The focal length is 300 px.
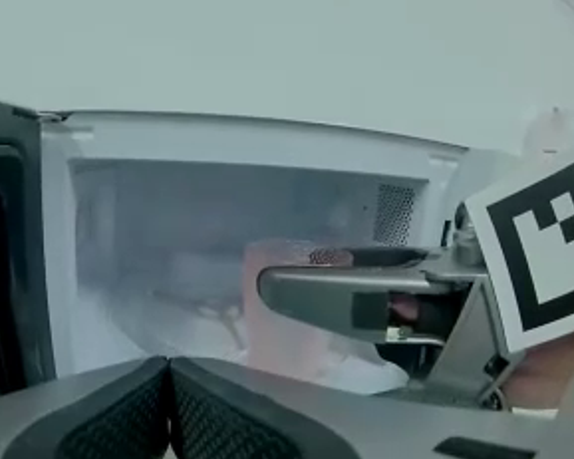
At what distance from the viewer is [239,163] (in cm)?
19.2

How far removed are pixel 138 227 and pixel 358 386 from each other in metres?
0.35

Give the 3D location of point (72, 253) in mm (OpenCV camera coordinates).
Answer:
(-139, 18, 163)

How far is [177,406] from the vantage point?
0.304 ft

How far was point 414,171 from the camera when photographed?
246 millimetres

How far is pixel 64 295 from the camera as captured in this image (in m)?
0.16

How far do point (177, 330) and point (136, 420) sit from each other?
0.23 m

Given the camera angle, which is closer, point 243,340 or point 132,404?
point 132,404

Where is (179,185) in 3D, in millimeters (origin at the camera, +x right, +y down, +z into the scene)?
(-156, -66, 427)

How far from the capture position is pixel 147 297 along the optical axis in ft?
1.12

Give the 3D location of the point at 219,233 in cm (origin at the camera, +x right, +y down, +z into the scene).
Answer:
(-10.5, 0.7, 47.3)

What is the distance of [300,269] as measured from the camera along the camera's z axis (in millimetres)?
172

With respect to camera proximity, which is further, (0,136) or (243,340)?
(243,340)

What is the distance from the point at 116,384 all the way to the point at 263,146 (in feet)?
0.52

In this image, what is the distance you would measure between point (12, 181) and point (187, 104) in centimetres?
11.3

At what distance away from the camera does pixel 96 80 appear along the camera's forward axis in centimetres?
14.6

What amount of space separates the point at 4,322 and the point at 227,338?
0.695ft

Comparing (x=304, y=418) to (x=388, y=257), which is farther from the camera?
(x=388, y=257)

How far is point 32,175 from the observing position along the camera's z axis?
0.12 meters

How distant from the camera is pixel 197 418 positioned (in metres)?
0.09

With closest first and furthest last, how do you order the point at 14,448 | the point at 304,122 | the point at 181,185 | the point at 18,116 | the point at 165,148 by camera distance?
the point at 14,448 < the point at 18,116 < the point at 165,148 < the point at 304,122 < the point at 181,185

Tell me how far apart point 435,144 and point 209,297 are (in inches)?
11.54

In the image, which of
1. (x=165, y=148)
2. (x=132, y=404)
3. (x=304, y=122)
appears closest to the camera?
(x=132, y=404)
